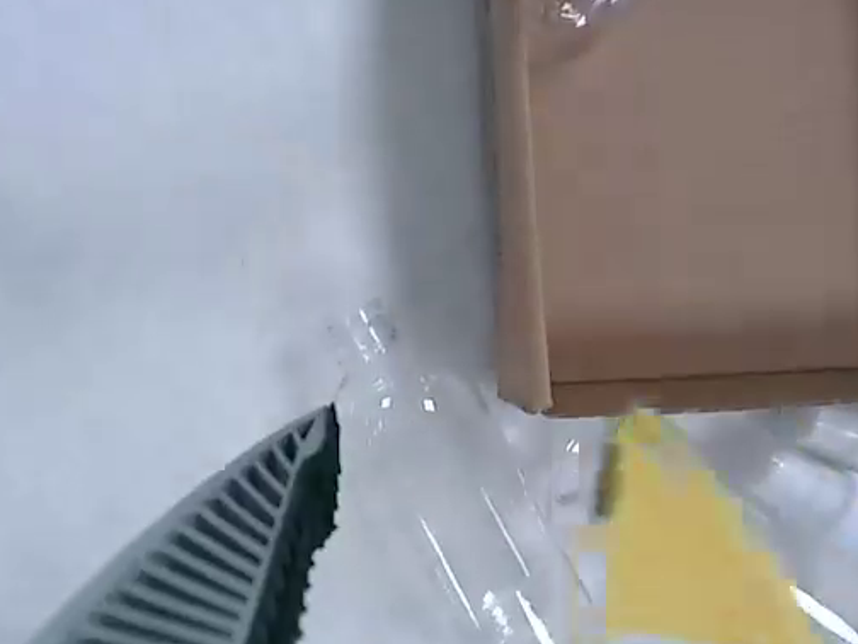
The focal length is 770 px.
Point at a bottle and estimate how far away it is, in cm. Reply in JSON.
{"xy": [434, 508], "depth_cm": 22.9}
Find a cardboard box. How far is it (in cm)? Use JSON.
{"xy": [715, 193], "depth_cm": 22.9}
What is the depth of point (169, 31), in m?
0.227
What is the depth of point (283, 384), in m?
0.227
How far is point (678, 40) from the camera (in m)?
0.230
